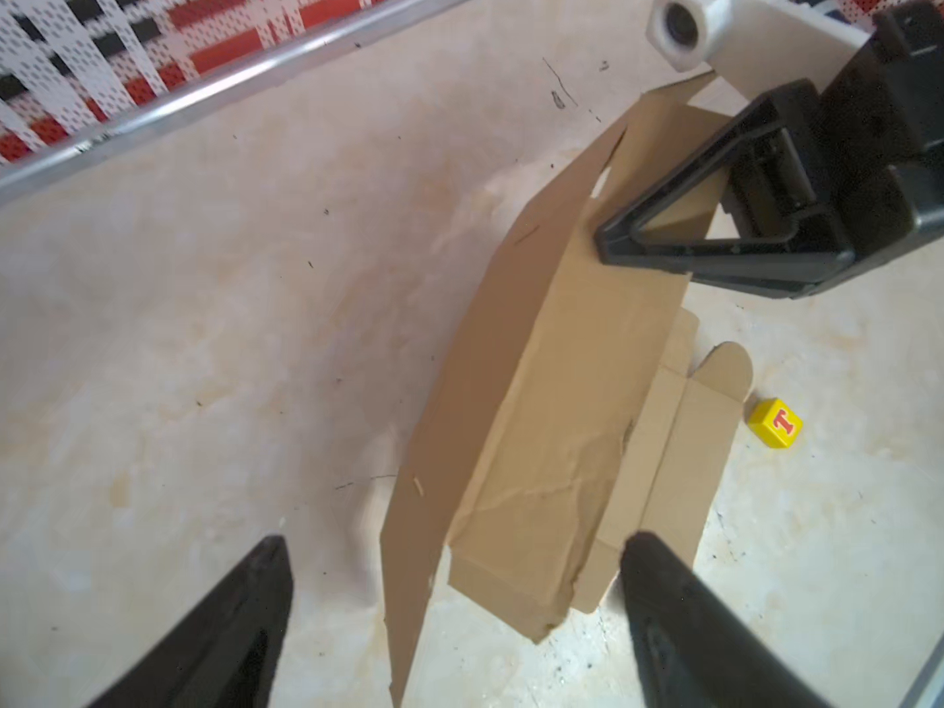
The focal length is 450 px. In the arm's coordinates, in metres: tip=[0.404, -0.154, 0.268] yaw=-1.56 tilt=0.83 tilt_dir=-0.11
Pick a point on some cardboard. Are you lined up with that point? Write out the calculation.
Cardboard: pixel (549, 365)
Where the gripper would land if lowered straight down: (409, 508)
Gap right in the picture ≈ 0.048 m
Gap up in the picture ≈ 0.057 m
Picture right, in the arm's axes = (cos(yaw), sin(yaw)) = (cos(-1.56), sin(-1.56)) = (0.011, -1.000)
Picture up, in the arm's axes = (-sin(yaw), cos(yaw)) = (1.000, 0.011)
Move = gap right * picture right + gap up * picture up = 0.048 * (0.011, -1.000) + 0.057 * (1.000, 0.011) = (0.058, -0.047) m
New position = tip + move = (0.404, -0.154) + (0.058, -0.047) = (0.462, -0.201) m
Length of the move = sqrt(0.058^2 + (-0.047)^2) = 0.075 m
Lined up (within 0.02 m)? 0.075 >= 0.02, so no
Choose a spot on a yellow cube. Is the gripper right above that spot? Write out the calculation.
Yellow cube: pixel (773, 420)
Where the gripper would land if lowered straight down: (409, 508)
Gap right in the picture ≈ 0.307 m
Gap up in the picture ≈ 0.062 m
Picture right, in the arm's axes = (cos(yaw), sin(yaw)) = (cos(-1.56), sin(-1.56)) = (0.011, -1.000)
Picture up, in the arm's axes = (-sin(yaw), cos(yaw)) = (1.000, 0.011)
Move = gap right * picture right + gap up * picture up = 0.307 * (0.011, -1.000) + 0.062 * (1.000, 0.011) = (0.065, -0.306) m
New position = tip + move = (0.404, -0.154) + (0.065, -0.306) = (0.469, -0.460) m
Length of the move = sqrt(0.065^2 + (-0.306)^2) = 0.313 m
Lined up (within 0.02 m)? 0.313 >= 0.02, so no
